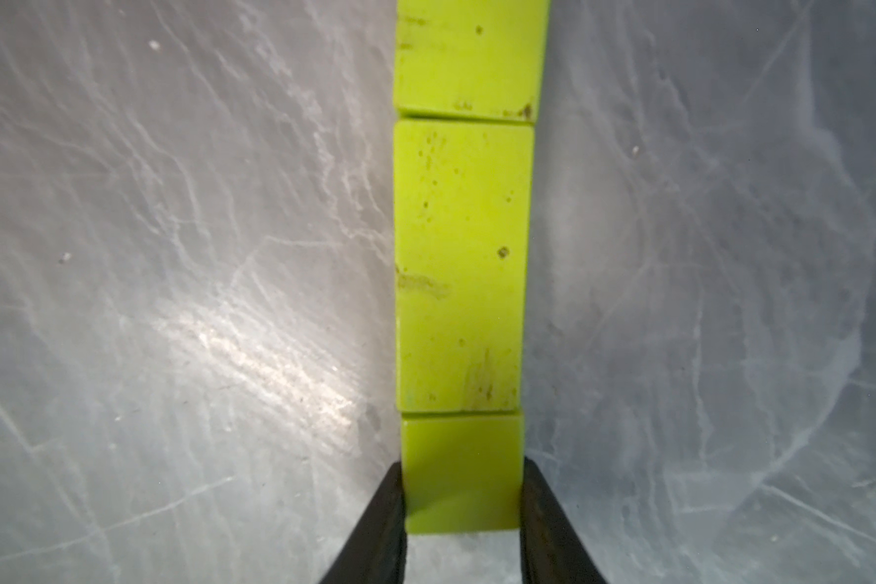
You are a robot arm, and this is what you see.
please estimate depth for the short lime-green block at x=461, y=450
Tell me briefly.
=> 81 millimetres or so.
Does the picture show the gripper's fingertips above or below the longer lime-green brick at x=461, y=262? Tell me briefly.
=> The gripper's fingertips appear below the longer lime-green brick at x=461, y=262 in the picture.
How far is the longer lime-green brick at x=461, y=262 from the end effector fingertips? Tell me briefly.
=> 61 millimetres from the fingertips.
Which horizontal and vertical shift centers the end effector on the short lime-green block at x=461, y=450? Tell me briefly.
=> Move 1 millimetre left and 19 millimetres up.
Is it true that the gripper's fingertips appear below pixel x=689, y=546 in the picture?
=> No.
